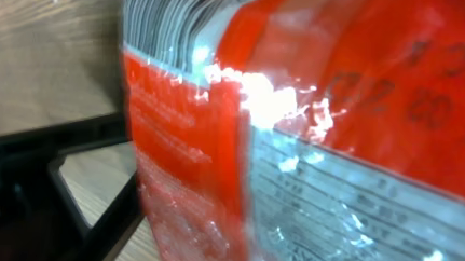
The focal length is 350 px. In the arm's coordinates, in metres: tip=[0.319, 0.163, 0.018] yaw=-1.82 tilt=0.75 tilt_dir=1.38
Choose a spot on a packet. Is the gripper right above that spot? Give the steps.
Packet: pixel (338, 62)
Where the gripper would land: (201, 225)
Offset right in the picture ~ 0.026 m
Offset up in the picture ~ 0.052 m
Picture right, in the arm's axes = (cos(yaw), sin(yaw)) = (cos(-1.82), sin(-1.82)) = (-0.247, -0.969)
Picture up, in the arm's axes = (-sin(yaw), cos(yaw)) = (0.969, -0.247)
Move = offset right * picture right + offset up * picture up = 0.026 * (-0.247, -0.969) + 0.052 * (0.969, -0.247) = (0.044, -0.038) m
Goal = tip + move = (0.319, 0.163) + (0.044, -0.038) = (0.363, 0.125) m
Length of the move = sqrt(0.044**2 + (-0.038)**2) = 0.058 m
Lined up (within 0.02 m)? 0.058 >= 0.02, so no
